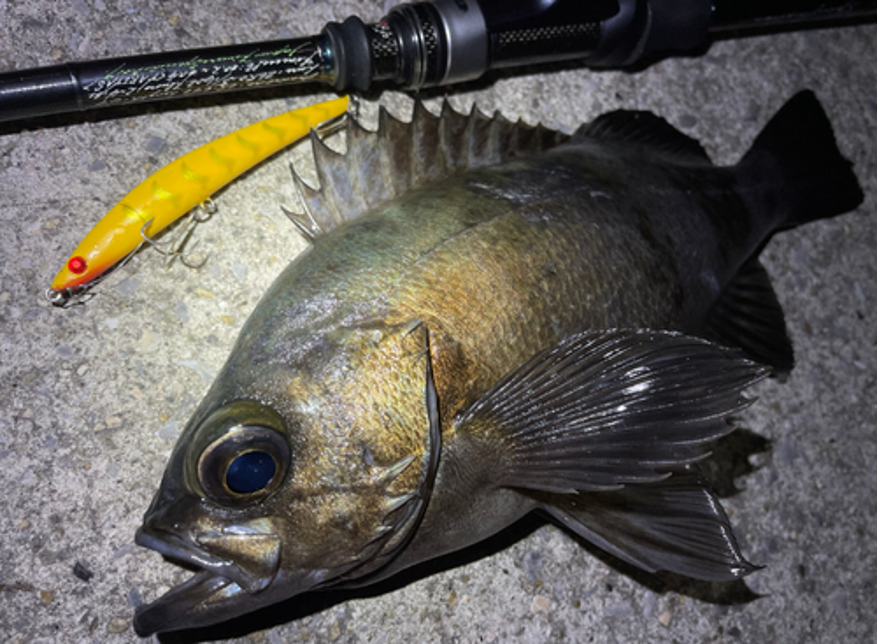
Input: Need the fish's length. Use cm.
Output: Approximately 20.9 centimetres
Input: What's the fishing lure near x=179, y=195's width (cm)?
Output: Approximately 1.4 centimetres
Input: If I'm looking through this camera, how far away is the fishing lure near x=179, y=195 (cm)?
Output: Approximately 27.7 centimetres
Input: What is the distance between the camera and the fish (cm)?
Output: Approximately 24.7 centimetres
